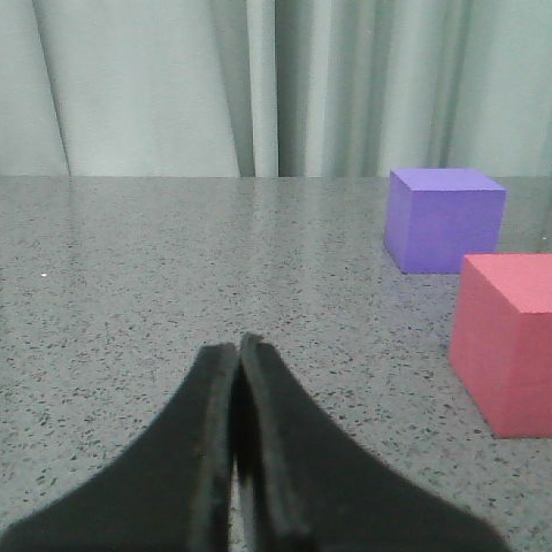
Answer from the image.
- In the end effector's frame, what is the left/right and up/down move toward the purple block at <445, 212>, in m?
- 0.142 meters to the right, 0.034 meters down.
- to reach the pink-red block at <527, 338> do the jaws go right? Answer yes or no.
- Yes.
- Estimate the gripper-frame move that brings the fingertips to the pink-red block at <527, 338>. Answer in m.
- 0.115 meters to the right, 0.037 meters down, 0.097 meters forward.
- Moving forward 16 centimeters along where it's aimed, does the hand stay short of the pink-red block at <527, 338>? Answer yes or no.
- No.
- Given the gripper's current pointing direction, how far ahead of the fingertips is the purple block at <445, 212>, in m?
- 0.261 meters.
